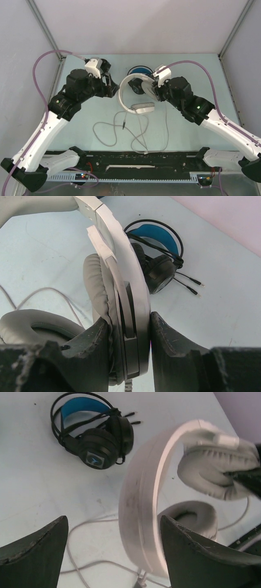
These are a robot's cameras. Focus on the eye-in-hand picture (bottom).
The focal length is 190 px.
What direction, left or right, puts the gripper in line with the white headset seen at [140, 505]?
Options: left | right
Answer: right
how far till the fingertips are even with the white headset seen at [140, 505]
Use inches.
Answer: 0.7 inches
